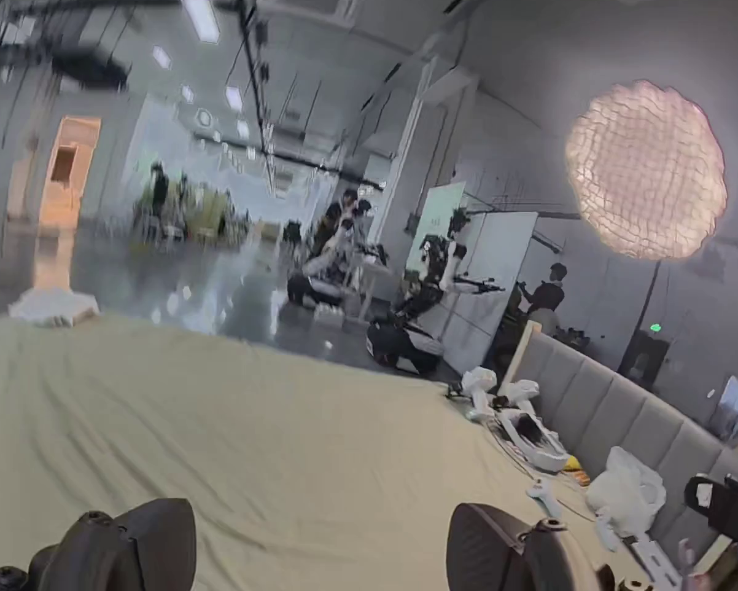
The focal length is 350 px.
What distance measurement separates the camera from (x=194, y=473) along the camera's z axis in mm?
455

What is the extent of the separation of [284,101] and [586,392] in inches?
313.18

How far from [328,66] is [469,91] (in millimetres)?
2938

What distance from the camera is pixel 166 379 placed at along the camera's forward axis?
0.698 meters

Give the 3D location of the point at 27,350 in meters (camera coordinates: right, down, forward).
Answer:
(-0.813, 0.091, 0.552)

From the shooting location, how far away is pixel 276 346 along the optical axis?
268.5 cm

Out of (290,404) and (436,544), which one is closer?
(436,544)

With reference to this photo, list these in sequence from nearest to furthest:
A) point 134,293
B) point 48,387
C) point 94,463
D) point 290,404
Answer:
point 94,463, point 48,387, point 290,404, point 134,293

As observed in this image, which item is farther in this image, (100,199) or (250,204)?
(250,204)

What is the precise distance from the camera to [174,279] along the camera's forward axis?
12.440 ft

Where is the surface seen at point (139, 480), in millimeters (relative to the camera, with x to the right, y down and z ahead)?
(-339, 265, 385)

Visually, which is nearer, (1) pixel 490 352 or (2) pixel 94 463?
(2) pixel 94 463

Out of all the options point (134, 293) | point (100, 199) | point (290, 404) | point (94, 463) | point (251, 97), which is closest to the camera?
point (94, 463)

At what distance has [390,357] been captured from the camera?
116.17 inches

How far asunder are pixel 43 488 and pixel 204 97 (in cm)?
776.8

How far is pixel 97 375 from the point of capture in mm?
596

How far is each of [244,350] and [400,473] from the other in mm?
643

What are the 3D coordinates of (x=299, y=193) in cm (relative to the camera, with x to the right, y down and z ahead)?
(-142.3, -219.4, 717.3)

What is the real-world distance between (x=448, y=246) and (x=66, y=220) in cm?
675.0

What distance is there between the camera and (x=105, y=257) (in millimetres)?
3799

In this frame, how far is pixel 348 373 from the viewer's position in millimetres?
1181

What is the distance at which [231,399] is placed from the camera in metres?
0.726

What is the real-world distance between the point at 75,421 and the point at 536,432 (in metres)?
1.272
